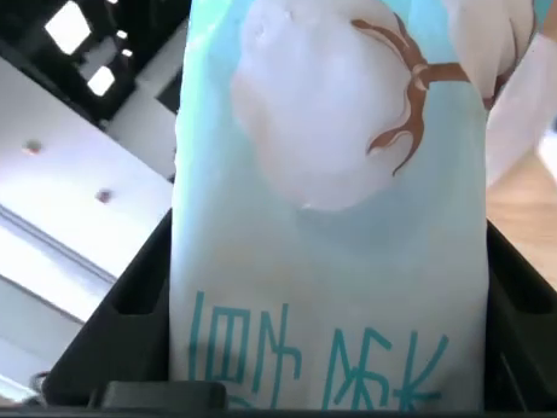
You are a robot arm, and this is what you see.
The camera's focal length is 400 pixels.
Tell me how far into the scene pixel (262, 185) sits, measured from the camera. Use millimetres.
That's 82 mm.
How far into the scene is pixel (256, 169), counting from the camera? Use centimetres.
I'd estimate 8.3 cm.
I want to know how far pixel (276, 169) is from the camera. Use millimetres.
Its depth is about 82 mm.
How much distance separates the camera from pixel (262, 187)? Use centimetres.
Estimated at 8.2 cm.
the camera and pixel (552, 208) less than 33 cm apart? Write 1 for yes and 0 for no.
1
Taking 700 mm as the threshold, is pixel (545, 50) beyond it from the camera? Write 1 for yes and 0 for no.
0
